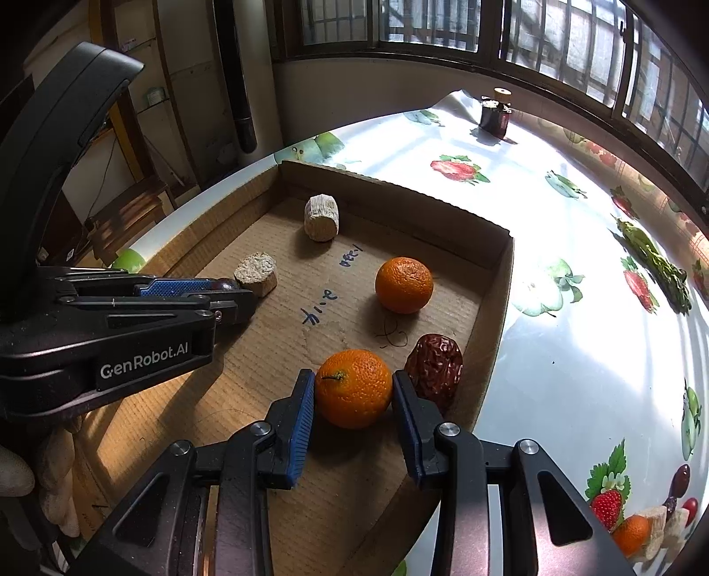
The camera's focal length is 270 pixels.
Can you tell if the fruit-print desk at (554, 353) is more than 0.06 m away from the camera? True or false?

True.

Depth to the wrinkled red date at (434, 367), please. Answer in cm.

The distance between the lens and the wrinkled red date at (434, 367) is 12.0 cm.

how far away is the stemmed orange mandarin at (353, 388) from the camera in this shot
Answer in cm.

The estimated depth of the stemmed orange mandarin at (353, 388) from the camera is 10.6 cm.

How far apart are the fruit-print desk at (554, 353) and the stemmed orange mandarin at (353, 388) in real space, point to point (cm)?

distance from the fruit-print desk at (554, 353) to the stemmed orange mandarin at (353, 388) is roughly 13.9 cm

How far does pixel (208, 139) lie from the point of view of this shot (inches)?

The distance between the lens and pixel (208, 139) is 55.6 in.

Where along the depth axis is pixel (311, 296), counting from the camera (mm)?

The camera sees pixel (311, 296) at a depth of 169 mm.

